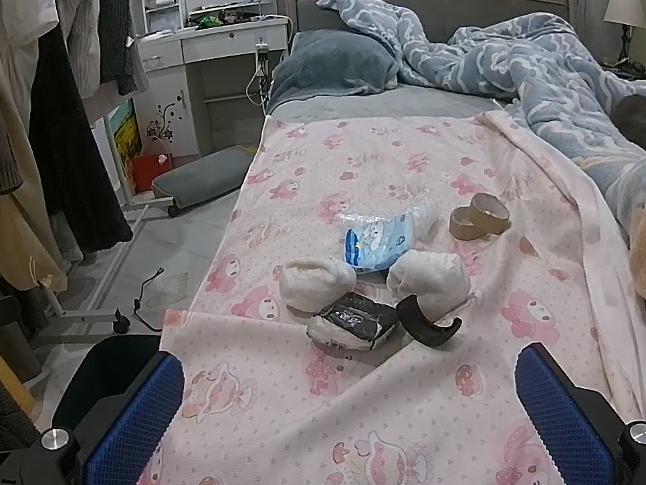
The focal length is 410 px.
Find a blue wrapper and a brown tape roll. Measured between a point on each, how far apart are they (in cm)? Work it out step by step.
Blue wrapper: at (377, 245), depth ≈ 40.8 cm
Brown tape roll: at (477, 216), depth ≈ 44.4 cm
Gap in the image plane ≈ 11.9 cm
Depth gap = 44.4 - 40.8 = 3.6 cm
Total distance = √(gap in the image plane² + depth gap²) = √(11.9² + 3.6²) = 12.4 cm
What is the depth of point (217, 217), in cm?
147.2
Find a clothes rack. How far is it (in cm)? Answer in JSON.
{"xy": [28, 81], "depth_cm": 59.2}
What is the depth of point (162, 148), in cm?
181.2
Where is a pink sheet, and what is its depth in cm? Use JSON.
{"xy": [350, 408], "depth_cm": 25.6}
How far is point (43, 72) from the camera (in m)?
0.608
